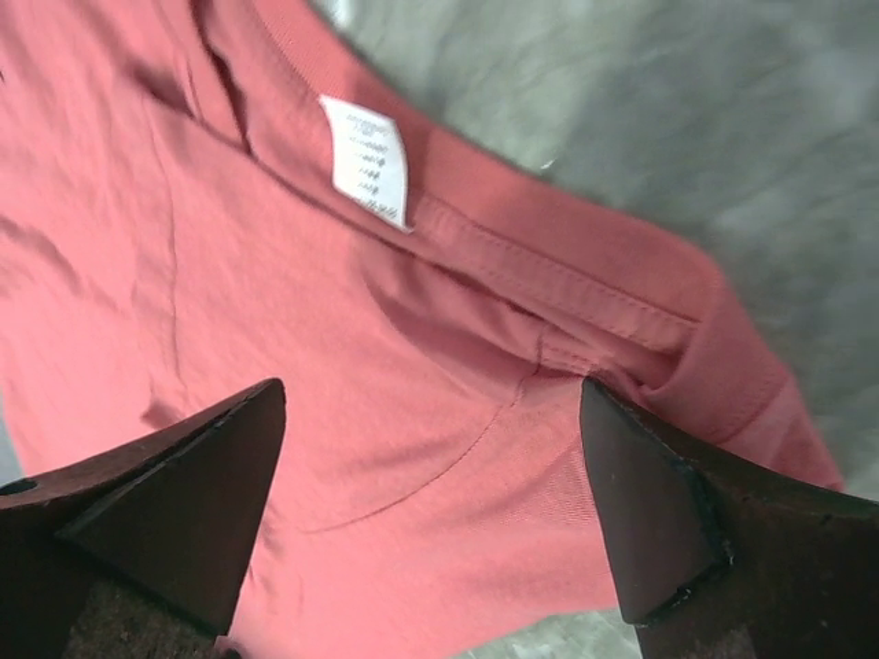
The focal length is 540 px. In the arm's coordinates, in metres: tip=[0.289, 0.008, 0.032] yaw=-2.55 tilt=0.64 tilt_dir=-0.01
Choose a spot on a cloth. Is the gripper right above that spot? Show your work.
Cloth: pixel (187, 260)
Where the gripper would land: (463, 363)
Gap right in the image ~ -0.137 m
Gap up in the image ~ 0.002 m
Image right, in the arm's axes = (cos(yaw), sin(yaw)) = (cos(-2.55), sin(-2.55)) = (-0.830, -0.558)
Image up, in the arm's axes = (-sin(yaw), cos(yaw)) = (0.558, -0.830)
Move = gap right * image right + gap up * image up = -0.137 * (-0.830, -0.558) + 0.002 * (0.558, -0.830) = (0.115, 0.075) m
Goal = tip + move = (0.289, 0.008) + (0.115, 0.075) = (0.404, 0.083) m
Distance to move = sqrt(0.115**2 + 0.075**2) = 0.137 m
Lined up (within 0.02 m)? 0.137 >= 0.02, so no
